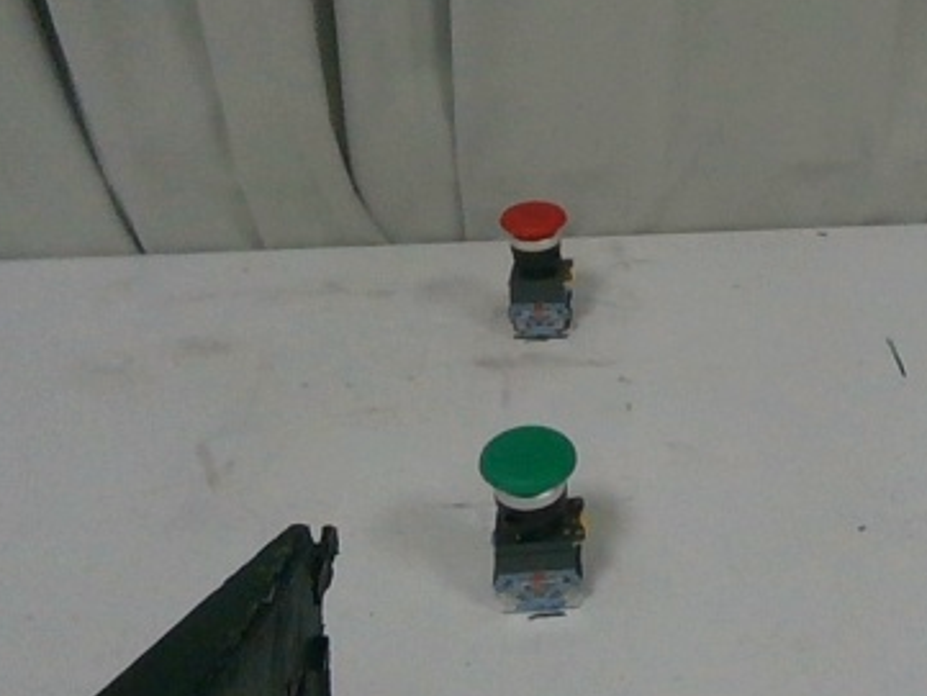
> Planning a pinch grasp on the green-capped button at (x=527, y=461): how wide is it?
~3.7 cm
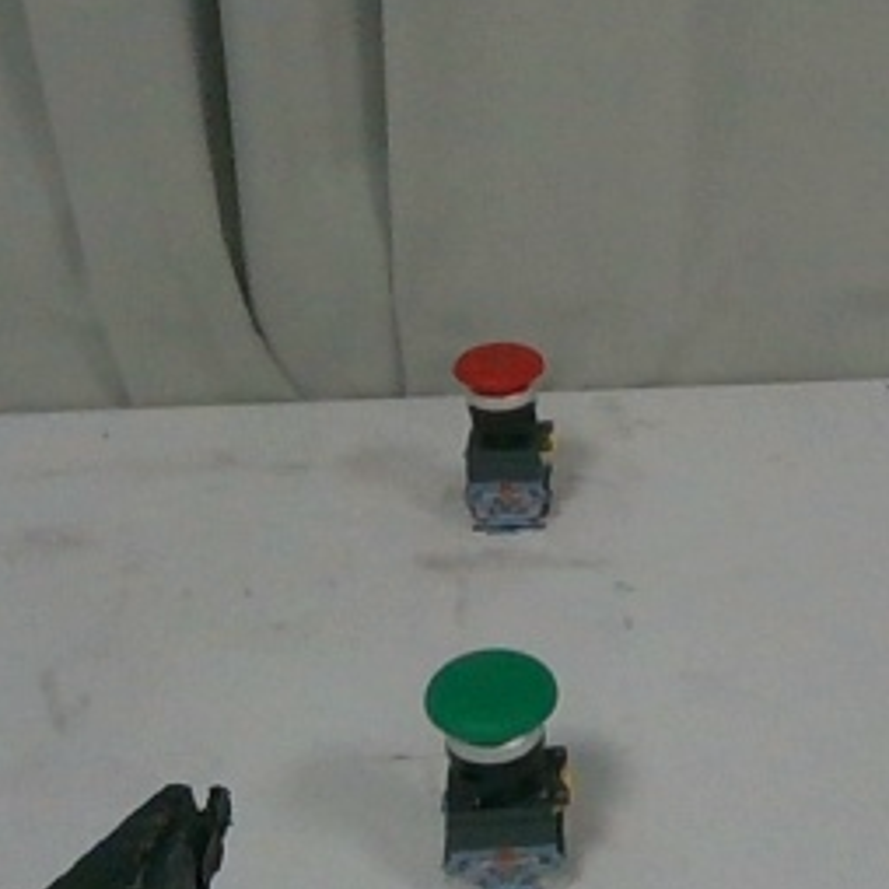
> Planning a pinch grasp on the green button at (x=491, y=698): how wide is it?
~3.7 cm
